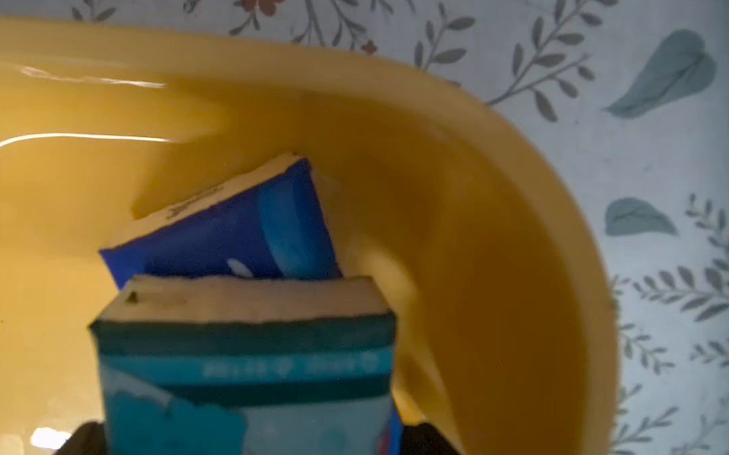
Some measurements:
Prompt: Please verify whether the lens is less than 3.5 cm from the spot at pixel 312,352. Reply YES or NO.
Response: NO

Prompt: Report the depth difference of the spot at pixel 673,158 with respect to the spot at pixel 391,202. (in cm) Use a full sentence.
Response: The depth of the spot at pixel 673,158 exceeds that of the spot at pixel 391,202 by 2.6 cm.

Prompt: How far are the spot at pixel 483,4 and the spot at pixel 391,202 from each other? (in cm) Reply in plain English.
Response: Straight-line distance, the spot at pixel 483,4 to the spot at pixel 391,202: 5.7 cm.

Prompt: How far off is the spot at pixel 560,157 from whoever took this picture? (in cm) Use a full sentence.
Response: Relative to the camera, the spot at pixel 560,157 sits at a depth of 14.6 cm.

